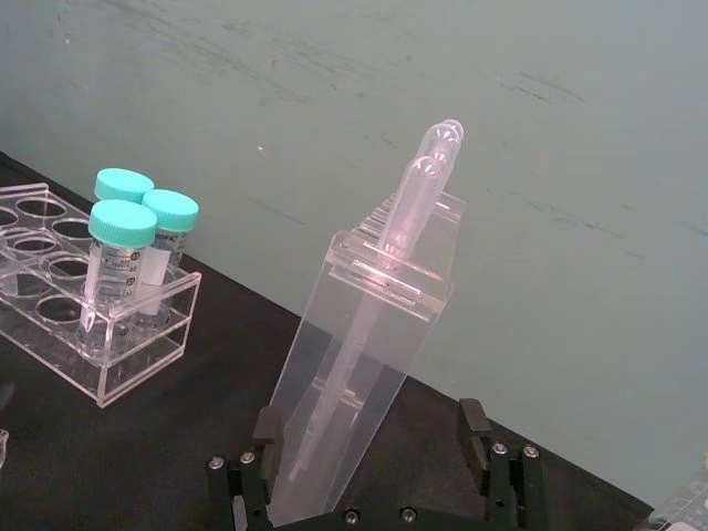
[request] the depth at the rack at (365, 365)? Give it in mm. Answer in JSON.
[reply] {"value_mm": 164}
[request] Find the distance between the spot at pixel (673, 311) and the camera. Give it in mm. Answer in JSON.
[reply] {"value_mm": 560}
[request] Measure the straight-line distance from the rack at (365, 365) to the spot at pixel (676, 92). Give it in mm. Answer in JSON.
[reply] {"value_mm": 542}
[request] Distance to the spot at pixel (253, 102) exceeds distance to the spot at pixel (462, 490) by how much? Give it in mm. Answer in JSON.
[reply] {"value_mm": 346}
[request] Which has more distance from the camera: the spot at pixel (91, 322) or the spot at pixel (628, 376)? Answer in JSON.
[reply] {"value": "spot at pixel (628, 376)"}
[request] What is the distance between the camera and the spot at pixel (676, 92)? Give it in mm. Answer in JSON.
[reply] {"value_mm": 490}
[request] Taking 490 mm as the threshold, is the spot at pixel (199, 347) beyond it from the camera? Answer in JSON.
[reply] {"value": false}
[request] What's the spatial distance between the spot at pixel (673, 311) and the spot at pixel (628, 376)? Give it in mm. Answer in JSON.
[reply] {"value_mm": 112}
